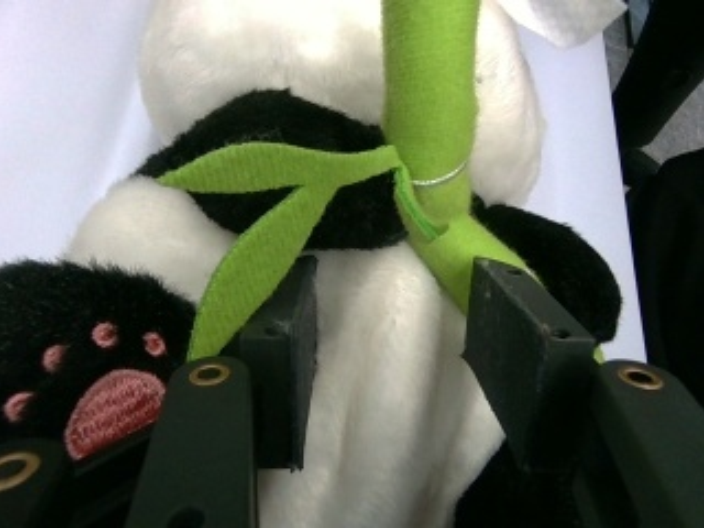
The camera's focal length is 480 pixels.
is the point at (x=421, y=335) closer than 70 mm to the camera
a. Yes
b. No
b.
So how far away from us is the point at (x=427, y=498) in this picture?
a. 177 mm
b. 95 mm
b.
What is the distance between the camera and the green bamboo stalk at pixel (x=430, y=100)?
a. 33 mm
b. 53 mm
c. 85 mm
c.
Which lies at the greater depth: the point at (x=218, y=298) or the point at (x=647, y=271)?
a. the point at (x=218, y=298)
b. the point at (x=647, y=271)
b.
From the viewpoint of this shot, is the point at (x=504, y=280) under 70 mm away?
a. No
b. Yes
a.
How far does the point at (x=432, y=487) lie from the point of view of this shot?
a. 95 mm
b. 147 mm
a.
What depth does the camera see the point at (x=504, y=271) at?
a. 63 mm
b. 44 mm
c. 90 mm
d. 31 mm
c.
